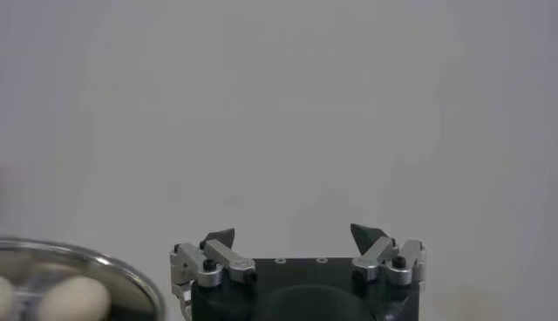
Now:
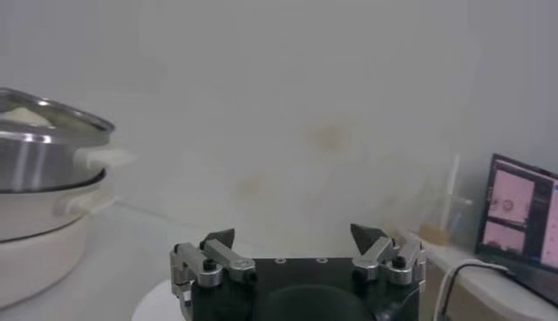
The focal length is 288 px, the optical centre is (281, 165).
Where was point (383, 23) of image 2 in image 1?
[534, 136]
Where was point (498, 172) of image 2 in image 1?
out of view
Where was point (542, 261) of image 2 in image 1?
out of view
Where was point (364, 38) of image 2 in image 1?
[507, 158]
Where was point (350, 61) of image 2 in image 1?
[488, 190]
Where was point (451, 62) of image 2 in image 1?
out of view
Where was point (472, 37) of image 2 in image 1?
out of view
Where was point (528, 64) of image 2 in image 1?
out of view
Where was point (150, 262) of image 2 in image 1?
out of view
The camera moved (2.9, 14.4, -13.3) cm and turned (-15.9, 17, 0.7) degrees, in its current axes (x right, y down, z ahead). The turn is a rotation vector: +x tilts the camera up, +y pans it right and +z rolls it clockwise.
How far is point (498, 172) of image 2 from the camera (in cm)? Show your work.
Match in image 1: out of view, so can't triangulate
Estimated depth ≈ 70.1 cm
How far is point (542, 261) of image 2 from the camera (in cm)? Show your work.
Match in image 1: out of view, so can't triangulate
Estimated depth ≈ 69.6 cm
